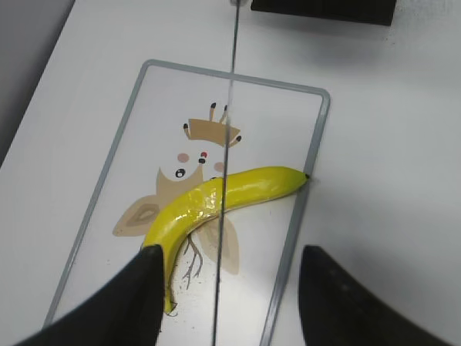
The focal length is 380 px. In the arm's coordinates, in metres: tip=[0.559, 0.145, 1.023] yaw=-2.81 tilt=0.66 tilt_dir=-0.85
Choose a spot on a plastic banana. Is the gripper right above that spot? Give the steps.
Plastic banana: at (264, 184)
Going straight down, the gripper lands at: (302, 271)
Error right in the picture ≈ -0.028 m
Error up in the picture ≈ 0.077 m
Picture right, in the arm's axes = (cos(yaw), sin(yaw)) = (cos(-2.81), sin(-2.81)) = (-0.946, -0.326)
Picture up, in the arm's axes = (-sin(yaw), cos(yaw)) = (0.326, -0.946)
Move = error right * picture right + error up * picture up = -0.028 * (-0.946, -0.326) + 0.077 * (0.326, -0.946) = (0.052, -0.064) m
Goal = tip + move = (0.559, 0.145) + (0.052, -0.064) = (0.611, 0.081) m
Distance to move = sqrt(0.052^2 + (-0.064)^2) = 0.082 m
Lined up (within 0.02 m)? 0.082 >= 0.02, so no
